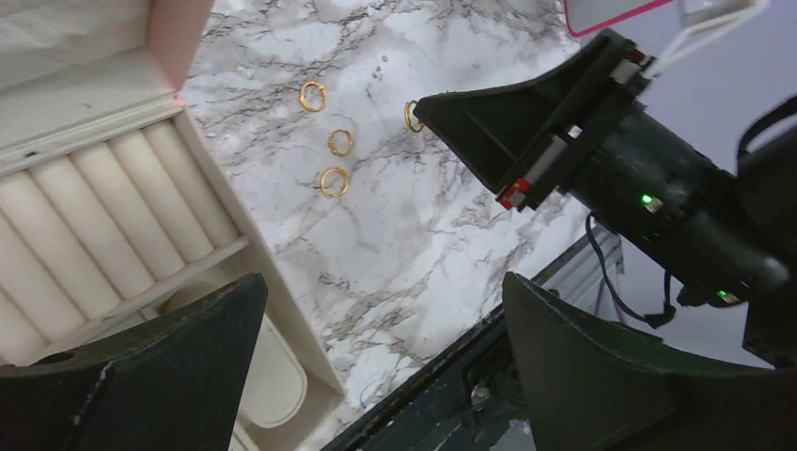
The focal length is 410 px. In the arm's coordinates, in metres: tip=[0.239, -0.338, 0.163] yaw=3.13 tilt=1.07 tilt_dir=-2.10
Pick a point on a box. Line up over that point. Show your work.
Box: pixel (98, 54)
Spot straight below the gripper: (233, 259)
Offset right in the picture ≈ -0.079 m
Offset up in the picture ≈ 0.079 m
Picture right, in the arm's axes = (cos(yaw), sin(yaw)) = (cos(3.13), sin(3.13)) = (-1.000, 0.012)
Picture up, in the arm's axes = (-sin(yaw), cos(yaw)) = (-0.012, -1.000)
Move = offset right * picture right + offset up * picture up = -0.079 * (-1.000, 0.012) + 0.079 * (-0.012, -1.000) = (0.078, -0.080) m
New position = tip + move = (0.239, -0.338) + (0.078, -0.080) = (0.317, -0.418) m
Distance to move = sqrt(0.078^2 + (-0.080)^2) = 0.112 m
Lined up before the move (within 0.02 m)? 0.112 >= 0.02, so no
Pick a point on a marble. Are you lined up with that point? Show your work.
Marble: pixel (397, 253)
Spot straight below the gripper: (233, 259)
Offset right in the picture ≈ 0.140 m
Offset up in the picture ≈ -0.002 m
Picture right, in the arm's axes = (cos(yaw), sin(yaw)) = (cos(3.13), sin(3.13)) = (-1.000, 0.012)
Picture up, in the arm's axes = (-sin(yaw), cos(yaw)) = (-0.012, -1.000)
Move = offset right * picture right + offset up * picture up = 0.140 * (-1.000, 0.012) + (-0.002) * (-0.012, -1.000) = (-0.140, 0.004) m
New position = tip + move = (0.239, -0.338) + (-0.140, 0.004) = (0.099, -0.334) m
Distance to move = sqrt((-0.140)^2 + 0.004^2) = 0.140 m
Lined up (within 0.02 m)? 0.140 >= 0.02, so no
